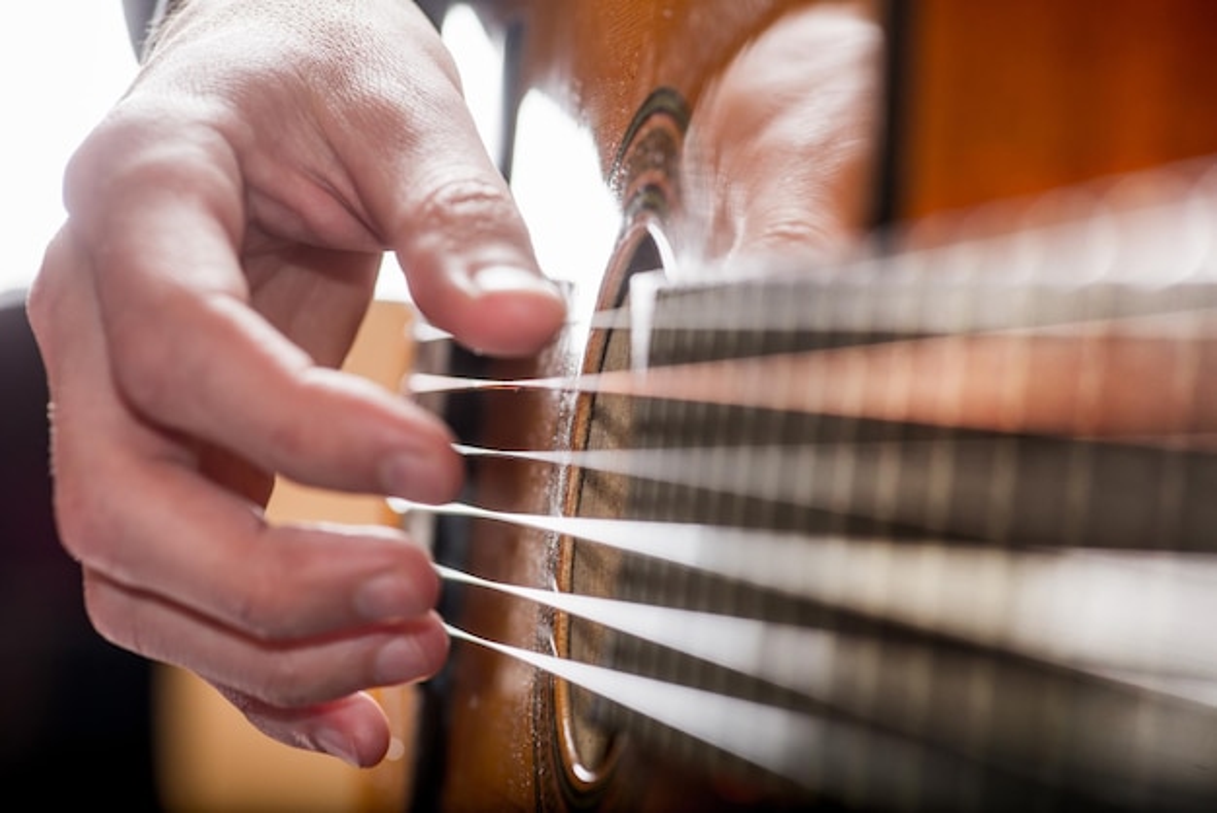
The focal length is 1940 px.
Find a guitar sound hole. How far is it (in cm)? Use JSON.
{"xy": [590, 557], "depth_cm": 29.8}
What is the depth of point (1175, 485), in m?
0.18
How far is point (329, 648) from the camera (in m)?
0.25
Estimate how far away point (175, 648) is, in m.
0.26
